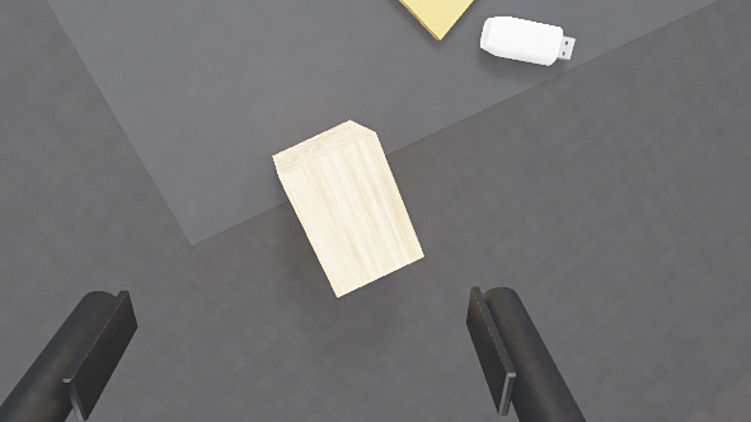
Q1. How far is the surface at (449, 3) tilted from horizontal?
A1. Approximately 0°

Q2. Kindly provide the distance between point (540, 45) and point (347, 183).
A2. Approximately 9.2cm

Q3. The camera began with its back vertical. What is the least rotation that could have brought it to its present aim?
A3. Approximately 70°

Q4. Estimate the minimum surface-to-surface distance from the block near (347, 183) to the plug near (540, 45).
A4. Approximately 5.4cm

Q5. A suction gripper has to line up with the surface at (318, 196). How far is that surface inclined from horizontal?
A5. Approximately 0°

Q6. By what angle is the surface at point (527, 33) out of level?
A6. Approximately 3°

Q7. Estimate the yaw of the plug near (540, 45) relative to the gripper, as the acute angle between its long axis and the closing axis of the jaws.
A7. Approximately 9°

